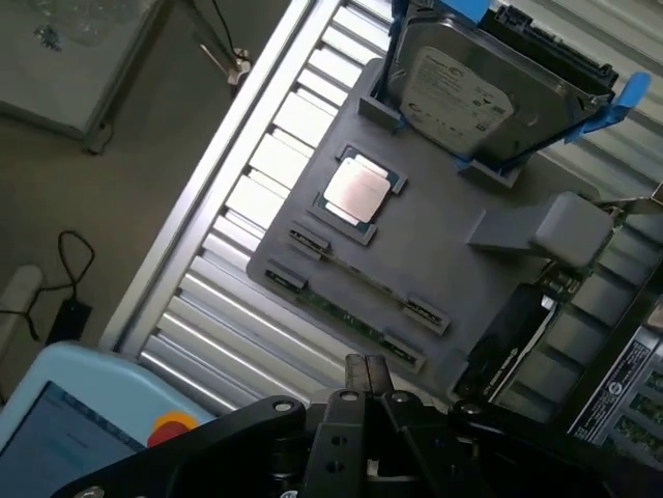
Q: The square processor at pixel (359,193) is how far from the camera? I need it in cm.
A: Somewhere near 31.8 cm.
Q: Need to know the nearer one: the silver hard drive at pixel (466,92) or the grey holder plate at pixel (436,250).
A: The silver hard drive, it seems.
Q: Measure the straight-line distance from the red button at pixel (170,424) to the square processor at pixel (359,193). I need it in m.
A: 0.227 m
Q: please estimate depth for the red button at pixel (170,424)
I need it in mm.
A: 304 mm or so.
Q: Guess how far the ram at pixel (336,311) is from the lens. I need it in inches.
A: It's about 13.0 in away.
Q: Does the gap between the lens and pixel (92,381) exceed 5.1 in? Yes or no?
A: yes
